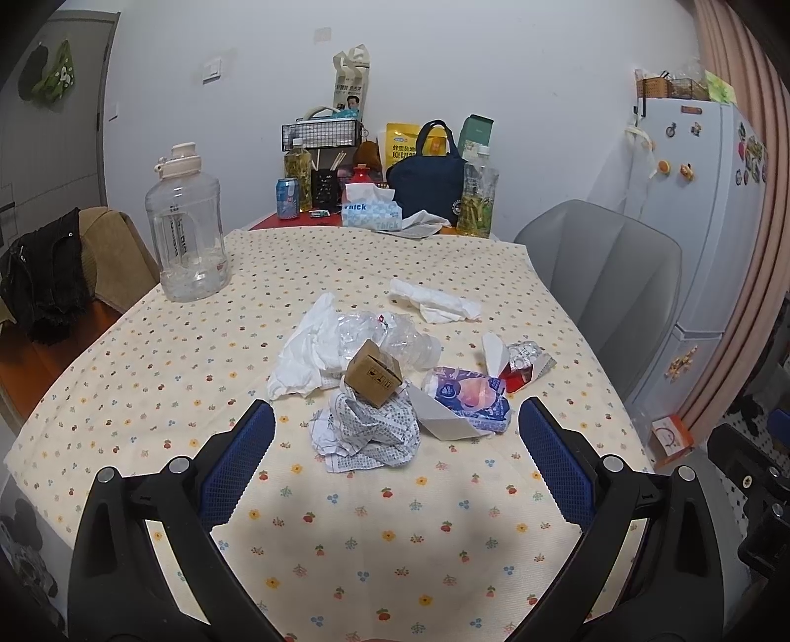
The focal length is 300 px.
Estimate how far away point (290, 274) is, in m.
0.464
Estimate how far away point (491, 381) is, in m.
0.252
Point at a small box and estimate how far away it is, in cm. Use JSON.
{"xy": [373, 379], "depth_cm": 19.9}
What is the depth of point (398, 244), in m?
0.611
